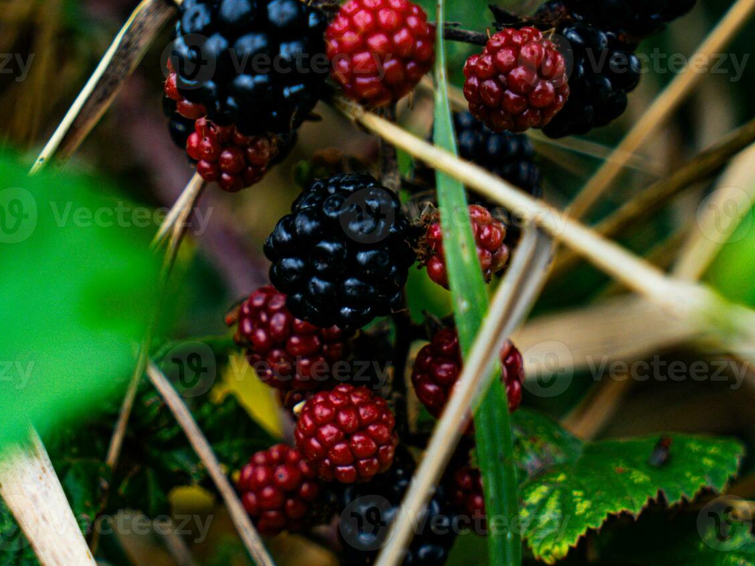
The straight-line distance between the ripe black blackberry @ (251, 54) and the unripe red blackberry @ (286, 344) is 4cm.
